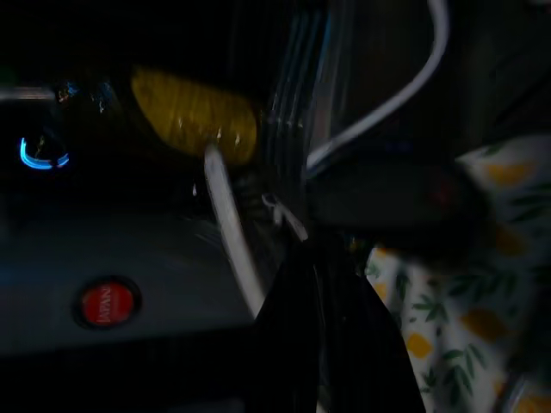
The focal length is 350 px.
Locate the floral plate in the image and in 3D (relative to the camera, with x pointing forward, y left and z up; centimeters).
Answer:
[482,285], at (15.8, -9.3, -3.6)

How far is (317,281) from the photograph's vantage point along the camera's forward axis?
0.09m

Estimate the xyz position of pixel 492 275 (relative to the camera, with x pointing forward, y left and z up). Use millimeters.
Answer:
(156, -96, -31)

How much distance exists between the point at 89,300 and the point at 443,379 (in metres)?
0.23

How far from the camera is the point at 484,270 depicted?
0.520 ft

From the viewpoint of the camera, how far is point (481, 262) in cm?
16.0

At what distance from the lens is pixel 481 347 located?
15.4cm

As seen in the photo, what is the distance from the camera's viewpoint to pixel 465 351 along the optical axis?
15.9 cm

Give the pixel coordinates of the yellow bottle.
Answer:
[194, 116]

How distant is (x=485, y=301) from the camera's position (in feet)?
0.51

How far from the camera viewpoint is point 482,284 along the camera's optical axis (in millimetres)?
158

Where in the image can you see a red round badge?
[106, 303]

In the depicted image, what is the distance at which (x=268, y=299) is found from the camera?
8.4cm

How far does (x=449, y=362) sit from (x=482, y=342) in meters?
0.02

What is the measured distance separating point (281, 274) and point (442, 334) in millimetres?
120

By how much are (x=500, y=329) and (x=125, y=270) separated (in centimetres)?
24.1

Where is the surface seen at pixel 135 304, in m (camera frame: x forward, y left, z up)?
(0.268, 0.111, -0.076)
